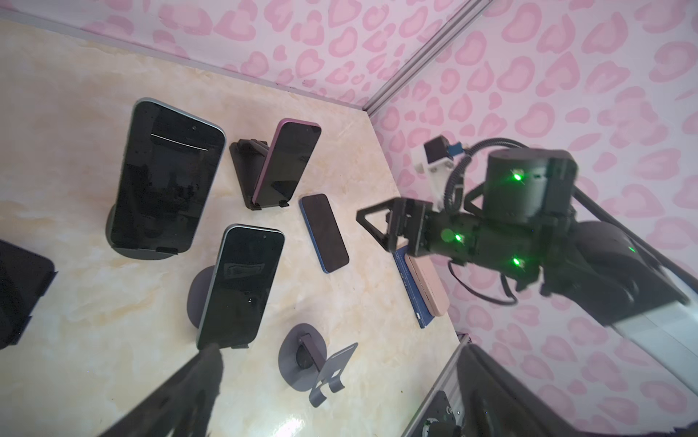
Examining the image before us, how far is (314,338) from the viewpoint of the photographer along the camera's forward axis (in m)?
0.400

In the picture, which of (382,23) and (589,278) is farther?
(382,23)

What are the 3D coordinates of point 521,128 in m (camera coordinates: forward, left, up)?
(0.578, -0.433, 0.200)

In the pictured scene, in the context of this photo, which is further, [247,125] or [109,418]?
[247,125]

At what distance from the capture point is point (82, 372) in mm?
233

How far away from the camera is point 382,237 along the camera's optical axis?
0.318m

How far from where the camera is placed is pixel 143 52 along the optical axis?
0.385 metres

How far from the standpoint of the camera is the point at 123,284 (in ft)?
0.899

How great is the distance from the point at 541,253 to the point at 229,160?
44.1 cm

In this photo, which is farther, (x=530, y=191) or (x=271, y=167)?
(x=271, y=167)

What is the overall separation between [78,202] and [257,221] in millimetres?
208

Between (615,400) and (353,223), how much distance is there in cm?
68.3

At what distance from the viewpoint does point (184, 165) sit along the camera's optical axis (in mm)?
232

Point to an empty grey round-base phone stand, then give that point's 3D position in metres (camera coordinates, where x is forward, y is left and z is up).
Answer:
(313, 363), at (0.348, 0.037, -0.193)

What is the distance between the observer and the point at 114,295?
26.6cm

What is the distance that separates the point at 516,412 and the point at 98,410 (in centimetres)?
34.7

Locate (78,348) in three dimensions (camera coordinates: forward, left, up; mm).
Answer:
(237, 255, -119)

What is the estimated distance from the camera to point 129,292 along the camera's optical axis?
275 millimetres
